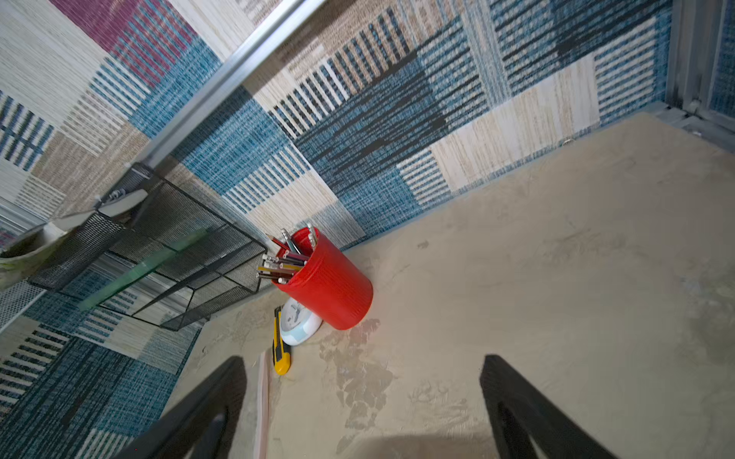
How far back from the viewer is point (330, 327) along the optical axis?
49.4 cm

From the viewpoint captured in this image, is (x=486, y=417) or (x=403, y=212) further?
(x=403, y=212)

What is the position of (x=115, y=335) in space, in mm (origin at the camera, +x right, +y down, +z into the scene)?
(-644, 261, 671)

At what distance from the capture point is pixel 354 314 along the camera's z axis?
451 mm

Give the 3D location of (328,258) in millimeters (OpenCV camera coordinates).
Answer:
(-55, 45, 404)

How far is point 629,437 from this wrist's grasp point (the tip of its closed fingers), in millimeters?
281

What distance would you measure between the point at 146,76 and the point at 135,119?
0.273 ft

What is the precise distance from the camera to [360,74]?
41.0 cm

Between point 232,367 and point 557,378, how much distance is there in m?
0.320

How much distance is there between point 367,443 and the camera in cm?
33.0

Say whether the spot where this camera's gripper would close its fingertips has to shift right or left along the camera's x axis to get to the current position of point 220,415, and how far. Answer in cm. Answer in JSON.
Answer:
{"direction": "left", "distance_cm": 4.6}

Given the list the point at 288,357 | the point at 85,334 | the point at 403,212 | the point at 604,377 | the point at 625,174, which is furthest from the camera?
the point at 85,334

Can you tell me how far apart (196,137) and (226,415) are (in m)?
0.519

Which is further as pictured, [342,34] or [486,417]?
[342,34]

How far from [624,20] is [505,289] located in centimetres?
38.0

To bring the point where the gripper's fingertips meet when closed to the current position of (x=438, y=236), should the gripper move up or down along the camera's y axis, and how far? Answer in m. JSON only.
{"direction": "up", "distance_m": 0.036}

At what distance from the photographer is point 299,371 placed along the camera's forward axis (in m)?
0.473

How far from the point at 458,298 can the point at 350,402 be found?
21.4 centimetres

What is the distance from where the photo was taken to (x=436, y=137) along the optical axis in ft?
1.526

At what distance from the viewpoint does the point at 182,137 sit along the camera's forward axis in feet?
1.443

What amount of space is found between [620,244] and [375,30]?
0.413 meters

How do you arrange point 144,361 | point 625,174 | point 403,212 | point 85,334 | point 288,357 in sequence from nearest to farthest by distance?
point 625,174 < point 288,357 < point 403,212 < point 85,334 < point 144,361

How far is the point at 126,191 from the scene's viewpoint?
46.6 centimetres

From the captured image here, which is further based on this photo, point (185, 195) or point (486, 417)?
point (185, 195)

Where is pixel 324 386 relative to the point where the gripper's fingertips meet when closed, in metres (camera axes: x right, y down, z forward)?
(-0.064, 0.190, 0.326)

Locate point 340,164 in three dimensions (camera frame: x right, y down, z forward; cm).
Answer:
(-4.4, -11.6, 50.8)

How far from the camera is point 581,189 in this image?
37.6 cm
